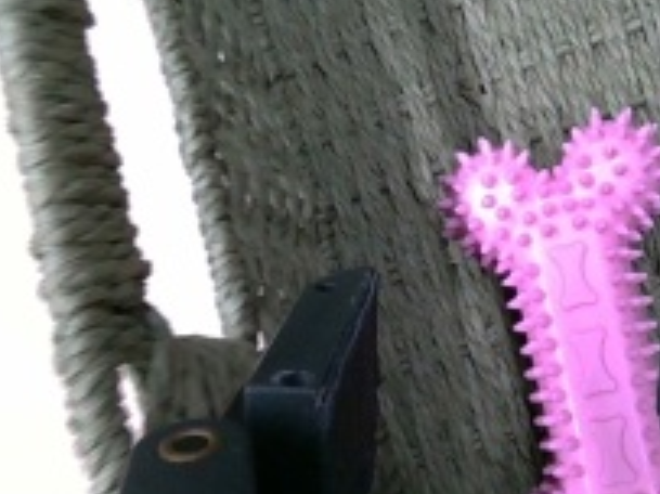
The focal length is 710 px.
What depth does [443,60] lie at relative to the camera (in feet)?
0.667

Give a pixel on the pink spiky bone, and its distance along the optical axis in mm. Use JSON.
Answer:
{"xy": [586, 368], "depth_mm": 152}

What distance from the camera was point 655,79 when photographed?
182mm

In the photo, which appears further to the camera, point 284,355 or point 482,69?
point 482,69

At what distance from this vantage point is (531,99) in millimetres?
194

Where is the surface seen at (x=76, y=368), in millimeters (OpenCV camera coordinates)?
(-31, 15, 95)

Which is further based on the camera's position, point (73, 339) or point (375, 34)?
point (375, 34)

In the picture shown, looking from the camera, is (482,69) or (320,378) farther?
(482,69)

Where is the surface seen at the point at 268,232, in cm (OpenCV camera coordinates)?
(-1.3, -0.3, 16.6)

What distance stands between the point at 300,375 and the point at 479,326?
0.407 feet

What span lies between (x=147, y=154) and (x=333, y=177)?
0.221 ft

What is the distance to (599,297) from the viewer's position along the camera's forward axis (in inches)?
6.07

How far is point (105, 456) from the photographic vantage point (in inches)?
3.49

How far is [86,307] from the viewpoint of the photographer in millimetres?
98

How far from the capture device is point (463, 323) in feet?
0.631

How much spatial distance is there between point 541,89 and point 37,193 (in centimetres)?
13.9

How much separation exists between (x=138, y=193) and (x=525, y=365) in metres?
0.135

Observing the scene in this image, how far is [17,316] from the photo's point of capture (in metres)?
0.253
